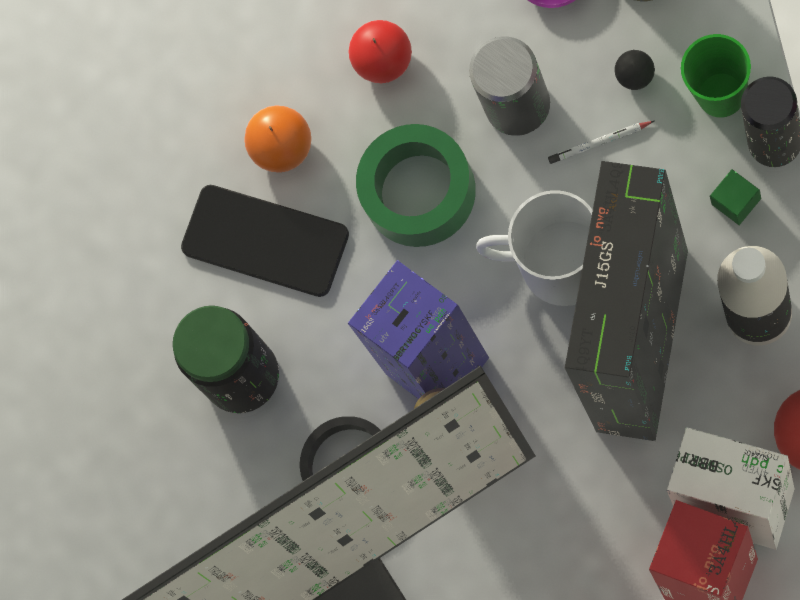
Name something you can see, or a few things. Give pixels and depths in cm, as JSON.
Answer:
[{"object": "mug", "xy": [546, 244], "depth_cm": 312.1}, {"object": "box", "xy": [416, 333], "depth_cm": 289.5}]

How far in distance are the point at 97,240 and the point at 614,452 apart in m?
0.570

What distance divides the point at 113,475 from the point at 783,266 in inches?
27.58

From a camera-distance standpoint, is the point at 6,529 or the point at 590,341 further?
the point at 6,529

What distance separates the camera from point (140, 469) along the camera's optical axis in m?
3.136

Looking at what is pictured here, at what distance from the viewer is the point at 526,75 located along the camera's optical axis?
3.042 m

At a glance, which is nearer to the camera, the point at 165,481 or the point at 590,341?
the point at 590,341

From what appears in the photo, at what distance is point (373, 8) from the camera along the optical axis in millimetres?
3213

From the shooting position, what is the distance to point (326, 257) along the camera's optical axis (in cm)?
314.9

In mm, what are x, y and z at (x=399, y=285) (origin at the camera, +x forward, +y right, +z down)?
(2908, 0, -13)

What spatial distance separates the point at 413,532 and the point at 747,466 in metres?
0.314

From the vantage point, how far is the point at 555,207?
307.3cm

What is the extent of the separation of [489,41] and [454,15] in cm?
14.8

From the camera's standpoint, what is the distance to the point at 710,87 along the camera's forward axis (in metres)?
3.133

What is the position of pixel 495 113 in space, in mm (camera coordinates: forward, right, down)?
(3090, 93, -182)

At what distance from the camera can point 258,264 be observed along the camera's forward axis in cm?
315.9

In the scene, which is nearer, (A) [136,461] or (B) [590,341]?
(B) [590,341]

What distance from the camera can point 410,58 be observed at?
3.165m
